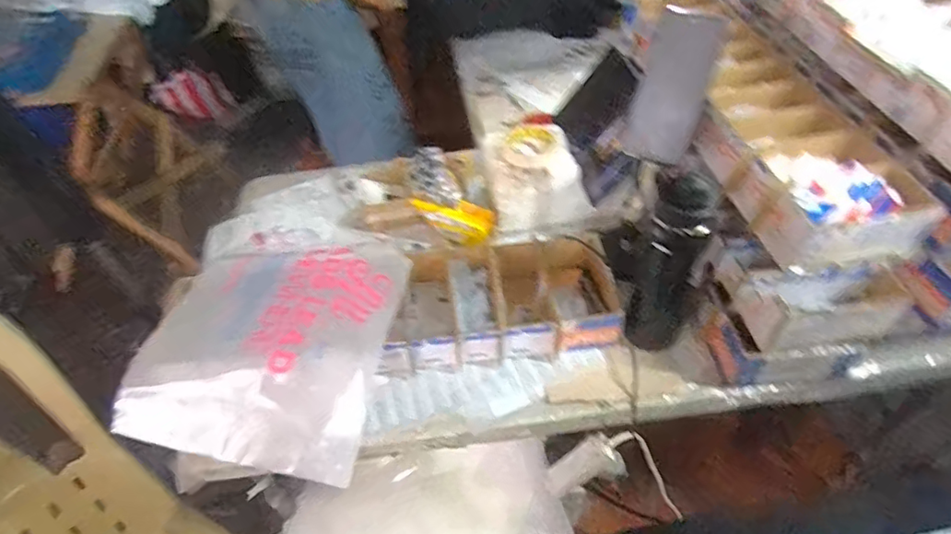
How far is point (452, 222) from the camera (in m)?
0.876
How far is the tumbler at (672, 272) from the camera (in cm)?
70.0
